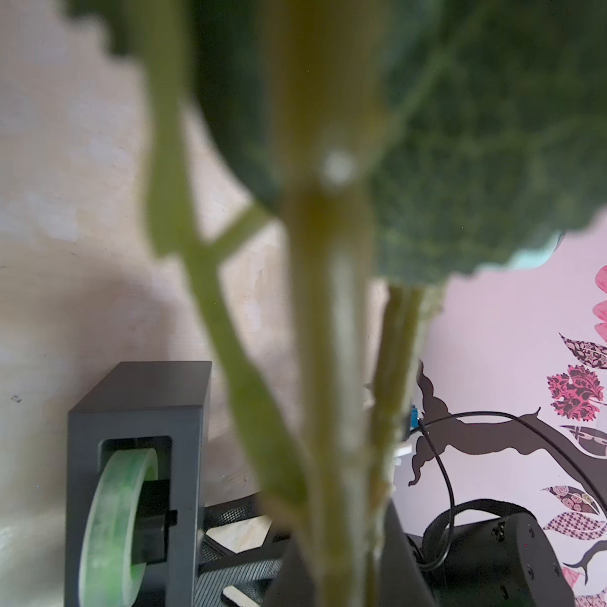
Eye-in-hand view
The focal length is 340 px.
1. Can you confirm the tape roll lies to the right of the end effector?
no
2. How far into the scene is the tape roll, counting from the camera?
10.9 centimeters
3. Which direction, up or down in its own view, must the hand go to point right at the tape roll?
down
